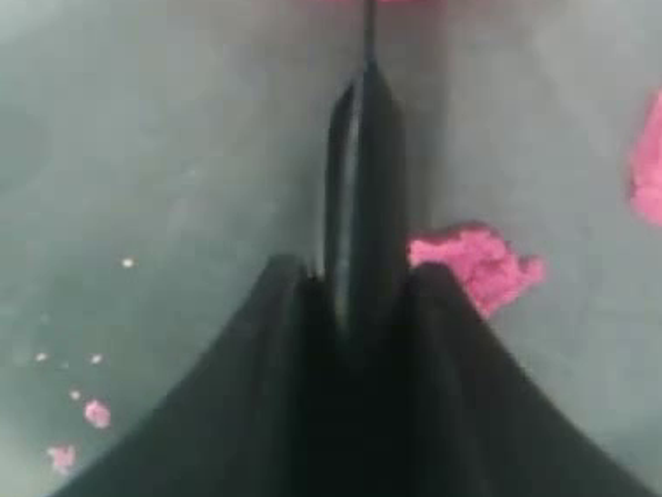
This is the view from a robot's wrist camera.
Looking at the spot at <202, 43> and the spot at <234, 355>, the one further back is the spot at <202, 43>.
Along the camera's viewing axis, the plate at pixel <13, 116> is fourteen centimetres out.
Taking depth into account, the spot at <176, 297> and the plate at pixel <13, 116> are four centimetres apart.
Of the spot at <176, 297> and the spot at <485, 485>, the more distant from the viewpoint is the spot at <176, 297>.
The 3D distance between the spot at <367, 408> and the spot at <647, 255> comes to five centimetres.
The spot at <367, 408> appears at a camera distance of eleven centimetres.
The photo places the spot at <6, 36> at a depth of thirteen centimetres.
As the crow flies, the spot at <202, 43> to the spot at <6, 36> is three centimetres.
